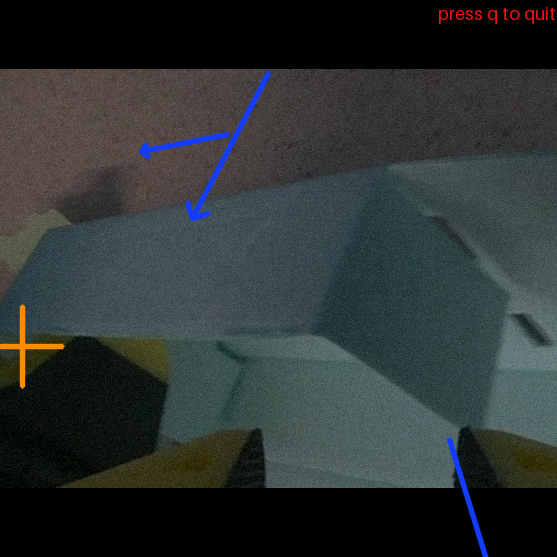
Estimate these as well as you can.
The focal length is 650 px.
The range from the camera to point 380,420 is nine inches.
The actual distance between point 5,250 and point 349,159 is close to ten inches.
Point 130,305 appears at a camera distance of six inches.
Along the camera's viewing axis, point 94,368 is eight inches out.
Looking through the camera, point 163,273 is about six inches away.
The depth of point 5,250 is seventeen inches.
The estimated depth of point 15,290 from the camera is nine inches.
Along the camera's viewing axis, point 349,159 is eleven inches out.
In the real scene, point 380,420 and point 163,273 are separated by five inches, point to point.
